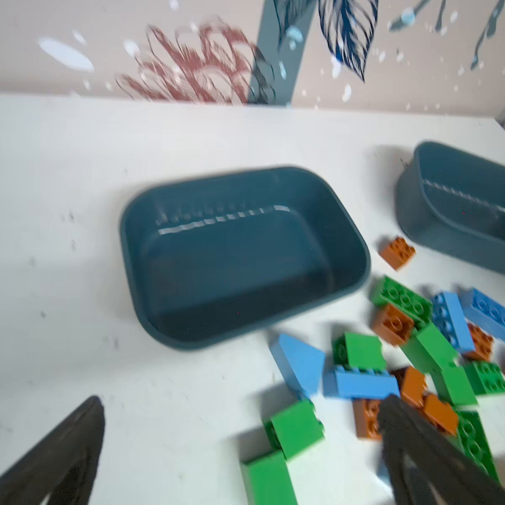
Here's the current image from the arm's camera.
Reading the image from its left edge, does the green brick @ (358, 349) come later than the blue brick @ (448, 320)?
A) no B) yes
A)
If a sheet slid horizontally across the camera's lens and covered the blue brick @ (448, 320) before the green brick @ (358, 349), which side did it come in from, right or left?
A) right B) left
A)
